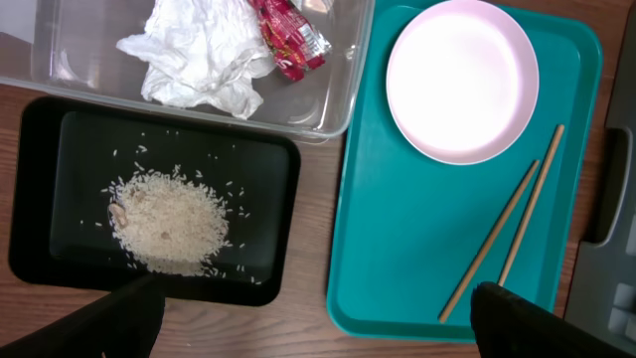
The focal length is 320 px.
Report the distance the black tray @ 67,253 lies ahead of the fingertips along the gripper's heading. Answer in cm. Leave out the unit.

21.5

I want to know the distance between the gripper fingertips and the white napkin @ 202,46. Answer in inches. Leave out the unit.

12.4

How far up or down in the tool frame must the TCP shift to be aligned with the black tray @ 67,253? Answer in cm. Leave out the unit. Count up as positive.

-16.0

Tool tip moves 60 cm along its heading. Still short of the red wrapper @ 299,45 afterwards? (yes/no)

no

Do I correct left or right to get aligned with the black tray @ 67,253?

left

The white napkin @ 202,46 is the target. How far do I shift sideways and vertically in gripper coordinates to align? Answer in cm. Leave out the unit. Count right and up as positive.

[-12.1, 5.0]

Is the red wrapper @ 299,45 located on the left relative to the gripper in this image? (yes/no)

yes

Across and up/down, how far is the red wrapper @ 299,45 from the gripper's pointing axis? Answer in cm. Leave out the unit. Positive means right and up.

[-2.1, 5.0]

